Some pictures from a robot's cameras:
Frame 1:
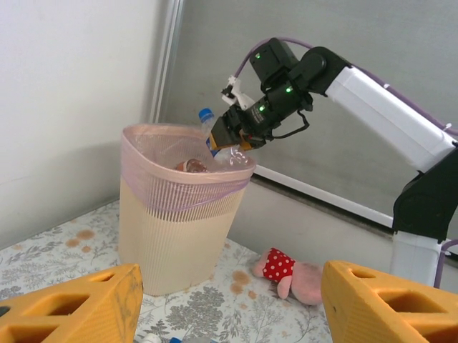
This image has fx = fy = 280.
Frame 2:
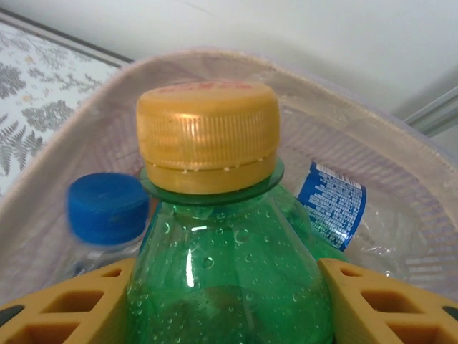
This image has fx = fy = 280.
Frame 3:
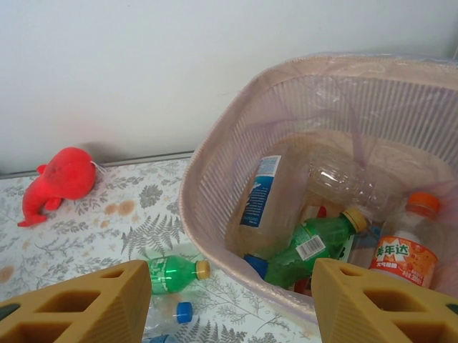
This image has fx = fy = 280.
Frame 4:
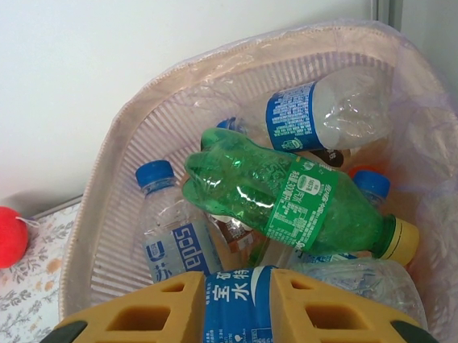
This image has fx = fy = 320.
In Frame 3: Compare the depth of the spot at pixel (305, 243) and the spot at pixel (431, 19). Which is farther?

the spot at pixel (431, 19)

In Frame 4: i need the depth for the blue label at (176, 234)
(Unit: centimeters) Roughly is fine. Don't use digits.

twenty-five centimetres

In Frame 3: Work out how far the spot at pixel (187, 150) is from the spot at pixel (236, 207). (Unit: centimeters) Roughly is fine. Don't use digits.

forty-five centimetres

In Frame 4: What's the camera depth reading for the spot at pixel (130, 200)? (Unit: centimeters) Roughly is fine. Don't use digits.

twenty-seven centimetres

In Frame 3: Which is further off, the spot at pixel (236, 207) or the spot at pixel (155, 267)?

the spot at pixel (155, 267)

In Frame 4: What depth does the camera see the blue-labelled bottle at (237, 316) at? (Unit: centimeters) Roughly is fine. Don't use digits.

seventeen centimetres

